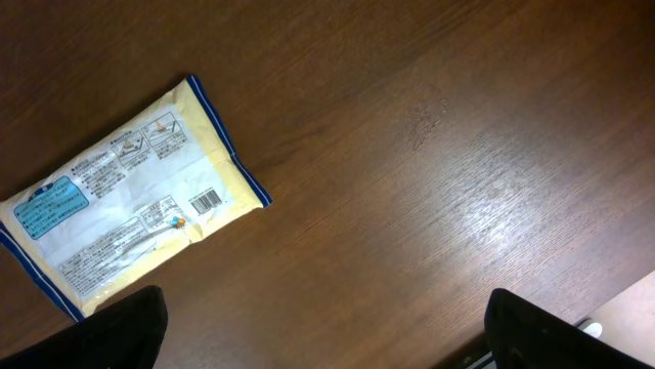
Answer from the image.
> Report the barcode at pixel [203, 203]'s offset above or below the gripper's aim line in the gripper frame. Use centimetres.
down: 7.4
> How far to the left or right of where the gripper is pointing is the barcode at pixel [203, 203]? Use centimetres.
left: 11.5
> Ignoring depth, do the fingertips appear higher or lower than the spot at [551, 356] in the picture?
higher
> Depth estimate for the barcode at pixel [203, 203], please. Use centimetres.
31.0
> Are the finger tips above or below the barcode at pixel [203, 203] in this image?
below
